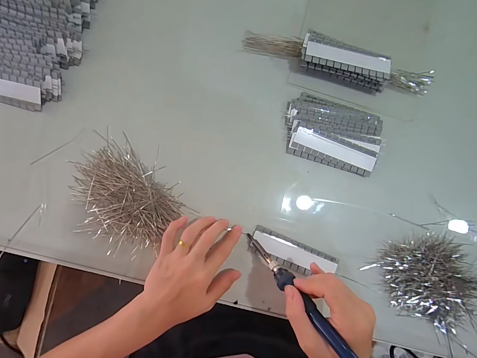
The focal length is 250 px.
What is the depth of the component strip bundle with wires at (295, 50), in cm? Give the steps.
Edge pixels: (243, 38), (430, 83)
True size ≈ 29.0 cm
Size in the image = √((430 - 243)² + (83 - 38)²) = 192 px
Depth = focal length · true size / size in the image = 250 · 29.0 / 192 = 37.8 cm
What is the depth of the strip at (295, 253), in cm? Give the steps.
Edge pixels: (252, 235), (336, 272)
True size ≈ 12.9 cm
Size in the image = √((336 - 252)² + (272 - 235)²) = 92 px
Depth = focal length · true size / size in the image = 250 · 12.9 / 92 = 35.1 cm
